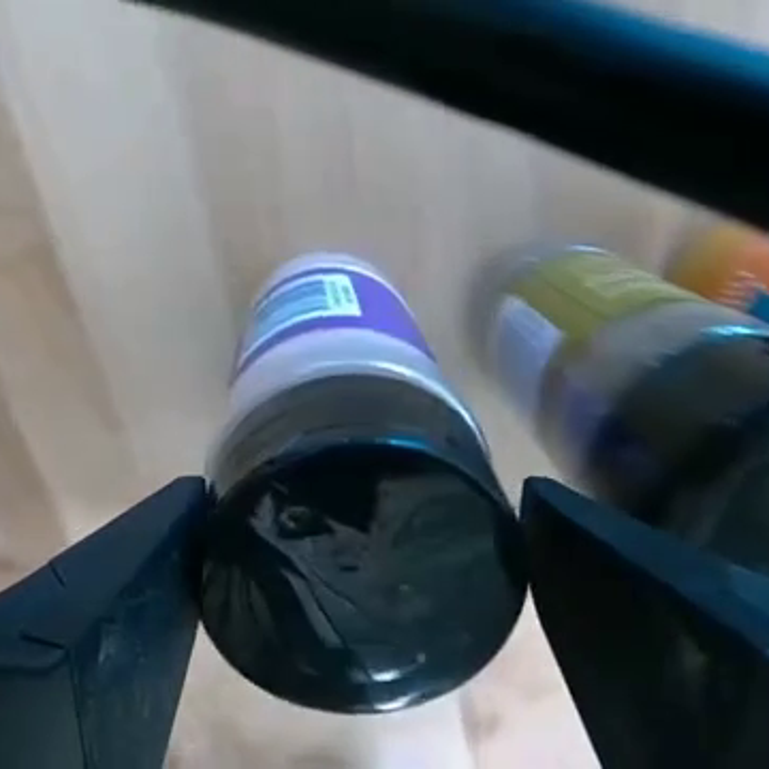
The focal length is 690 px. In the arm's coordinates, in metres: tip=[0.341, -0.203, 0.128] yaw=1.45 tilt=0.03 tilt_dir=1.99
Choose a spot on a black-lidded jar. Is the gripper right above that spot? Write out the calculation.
Black-lidded jar: at (362, 597)
Where the gripper would land: (369, 505)
Offset right in the picture ~ -0.003 m
Offset up in the picture ~ -0.003 m
Picture right, in the arm's axes = (cos(yaw), sin(yaw)) = (cos(1.45), sin(1.45)) = (0.121, 0.993)
Picture up, in the arm's axes = (-sin(yaw), cos(yaw)) = (-0.993, 0.121)
Move = offset right * picture right + offset up * picture up = -0.003 * (0.121, 0.993) + (-0.003) * (-0.993, 0.121) = (0.003, -0.003) m
New position = tip + move = (0.341, -0.203) + (0.003, -0.003) = (0.344, -0.206) m
Distance to move = sqrt(0.003**2 + (-0.003)**2) = 0.004 m
Lined up (within 0.02 m)? 0.004 < 0.02, so yes
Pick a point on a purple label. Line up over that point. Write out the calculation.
Purple label: at (327, 297)
Where the gripper would land: (369, 505)
Offset right in the picture ~ -0.005 m
Offset up in the picture ~ 0.023 m
Picture right, in the arm's axes = (cos(yaw), sin(yaw)) = (cos(1.45), sin(1.45)) = (0.121, 0.993)
Picture up, in the arm's axes = (-sin(yaw), cos(yaw)) = (-0.993, 0.121)
Move = offset right * picture right + offset up * picture up = -0.005 * (0.121, 0.993) + 0.023 * (-0.993, 0.121) = (-0.023, -0.002) m
New position = tip + move = (0.341, -0.203) + (-0.023, -0.002) = (0.318, -0.205) m
Distance to move = sqrt((-0.023)**2 + (-0.002)**2) = 0.023 m
Lined up before the move (within 0.02 m)? 0.023 >= 0.02, so no
